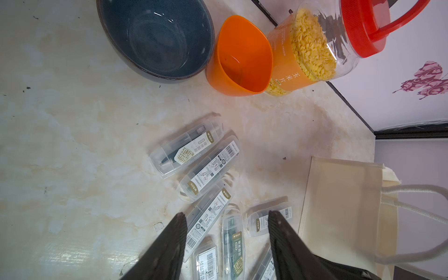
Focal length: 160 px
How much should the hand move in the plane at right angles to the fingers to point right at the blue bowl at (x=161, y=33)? left by 10.2 cm and up by 11.0 cm
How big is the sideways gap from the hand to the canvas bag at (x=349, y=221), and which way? right by 26.3 cm
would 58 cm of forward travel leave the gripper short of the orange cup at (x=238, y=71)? no
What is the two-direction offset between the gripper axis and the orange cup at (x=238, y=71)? right by 2.8 cm and up by 4.9 cm
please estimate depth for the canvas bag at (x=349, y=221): ~33.4 cm
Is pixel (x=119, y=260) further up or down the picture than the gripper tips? down
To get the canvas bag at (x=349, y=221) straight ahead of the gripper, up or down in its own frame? down
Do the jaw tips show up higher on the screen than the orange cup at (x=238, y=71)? no
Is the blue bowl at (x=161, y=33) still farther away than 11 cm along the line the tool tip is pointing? yes
